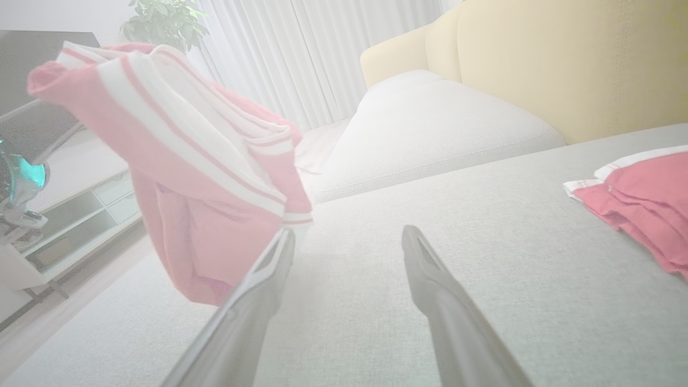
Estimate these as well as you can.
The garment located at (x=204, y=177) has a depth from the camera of 15.6 cm.
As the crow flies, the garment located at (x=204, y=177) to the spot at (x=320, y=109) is 372.2 cm.
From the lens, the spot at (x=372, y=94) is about 179.8 cm away.
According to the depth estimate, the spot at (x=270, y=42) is 325.0 cm from the camera.
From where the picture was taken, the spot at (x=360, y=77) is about 334.2 cm away.
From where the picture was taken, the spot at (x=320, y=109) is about 359.0 cm away.
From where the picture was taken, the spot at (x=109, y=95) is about 12.4 cm away.
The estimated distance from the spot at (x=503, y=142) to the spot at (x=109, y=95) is 59.6 cm.
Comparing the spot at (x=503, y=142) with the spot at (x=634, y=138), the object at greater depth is the spot at (x=503, y=142).
